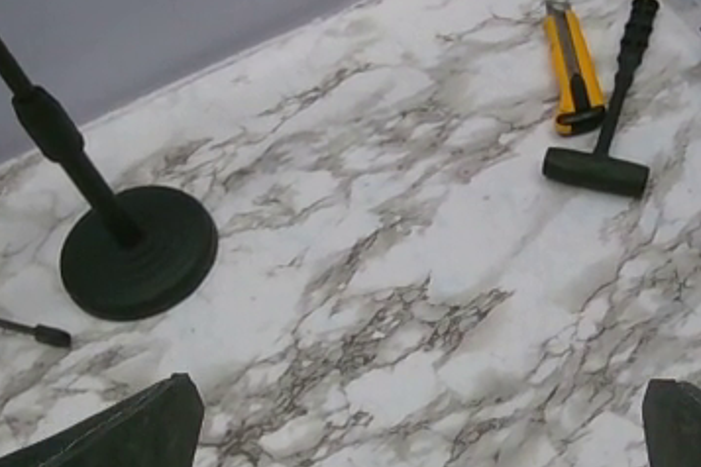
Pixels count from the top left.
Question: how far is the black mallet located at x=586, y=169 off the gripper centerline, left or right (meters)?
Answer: Right 0.094 meters

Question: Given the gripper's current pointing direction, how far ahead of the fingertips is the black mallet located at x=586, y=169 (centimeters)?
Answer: 33.2 centimeters

